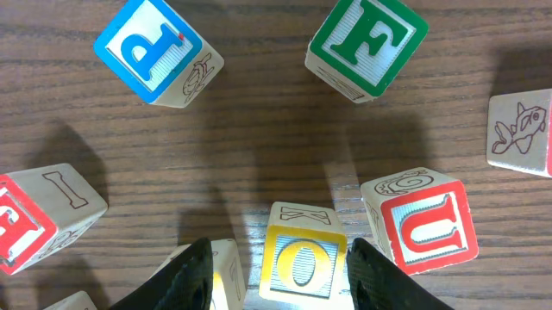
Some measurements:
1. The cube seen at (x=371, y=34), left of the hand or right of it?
My answer: right.
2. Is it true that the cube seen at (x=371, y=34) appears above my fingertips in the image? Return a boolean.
True.
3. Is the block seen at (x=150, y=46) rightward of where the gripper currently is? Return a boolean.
false
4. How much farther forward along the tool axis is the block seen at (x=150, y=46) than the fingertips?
Around 3.1 centimetres to go.
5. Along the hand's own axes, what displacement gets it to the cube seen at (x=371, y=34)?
Go 3.2 centimetres right, 6.7 centimetres up and 2.9 centimetres forward.
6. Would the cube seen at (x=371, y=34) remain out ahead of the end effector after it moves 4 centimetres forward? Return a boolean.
false
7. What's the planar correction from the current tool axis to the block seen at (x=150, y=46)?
It's 4.3 centimetres left and 6.4 centimetres up.
